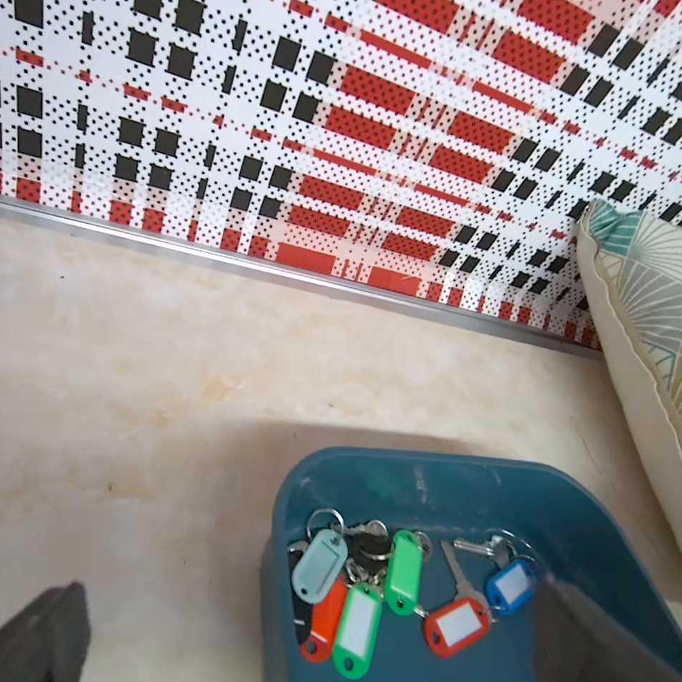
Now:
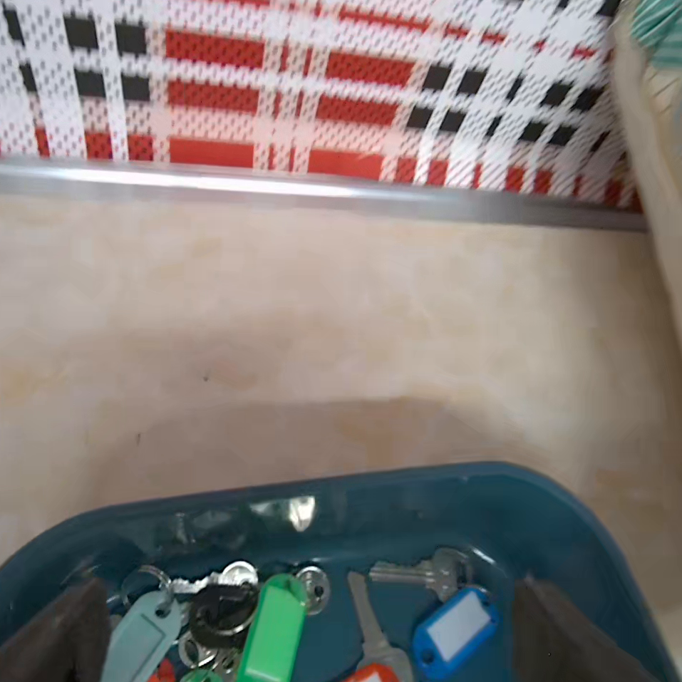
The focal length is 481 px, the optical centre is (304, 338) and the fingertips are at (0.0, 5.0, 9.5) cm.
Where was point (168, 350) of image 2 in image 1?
[304, 383]
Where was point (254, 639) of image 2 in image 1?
[393, 568]
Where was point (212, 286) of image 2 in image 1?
[325, 346]
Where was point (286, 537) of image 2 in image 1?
[403, 509]
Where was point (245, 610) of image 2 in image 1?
[385, 548]
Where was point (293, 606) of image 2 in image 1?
[414, 550]
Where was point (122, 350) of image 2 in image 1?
[275, 377]
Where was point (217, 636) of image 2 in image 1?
[372, 559]
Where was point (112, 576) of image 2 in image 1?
[297, 516]
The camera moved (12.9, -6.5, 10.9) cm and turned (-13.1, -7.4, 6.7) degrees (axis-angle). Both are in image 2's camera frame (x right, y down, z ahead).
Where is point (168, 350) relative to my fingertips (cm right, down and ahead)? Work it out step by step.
In image 1: (304, 383)
Lens distortion: small
With the camera's turn undone = (304, 383) rotated by (13.1, 7.4, -6.7) degrees = (366, 268)
Disparity in x = 366 − 168 = 198 px
Pixels from centre = 366 − 304 = 62 px
Depth = (focal length × move right − pixels from centre × move ahead) / disparity = (481 × 12.9 − 62 × 10.9) / 198 = (6204.9 − 675.8) / 198 = 5529.1 / 198 = 27.9 cm
Right of the camera = (x − centre x) × depth / focal length = (168 − 304) × 27.9 / 481 = -7.9 cm
Down from the camera = (y − centre y) × depth / focal length = (350 − 338) × 27.9 / 481 = 0.7 cm
From the fingertips = (right, down, depth) − fingertips = (-7.9, 0.7, 27.9) − (0.0, 5.0, 9.5) = (-7.9, -4.3, 18.4) cm
Is that point where the fingertips would close? no
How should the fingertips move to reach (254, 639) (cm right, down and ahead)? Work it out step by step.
In image 1: (393, 568)
Lens distortion: small
With the camera's turn undone = (393, 568) rotated by (13.1, 7.4, -6.7) degrees = (469, 435)
Disparity in x = 469 − 254 = 215 px
Pixels from centre = 469 − 304 = 165 px
Depth = (focal length × move right − pixels from centre × move ahead) / disparity = (481 × 12.9 − 165 × 10.9) / 215 = (6204.9 − 1798.5) / 215 = 4406.4 / 215 = 20.5 cm
Right of the camera ≈ -2.1 cm
Down from the camera ≈ 12.0 cm
From the fingertips = (right, down, depth) − fingertips = (-2.1, 12.0, 20.5) − (0.0, 5.0, 9.5) = (-2.1, 7.0, 11.0) cm
Is that point where the fingertips would close? no
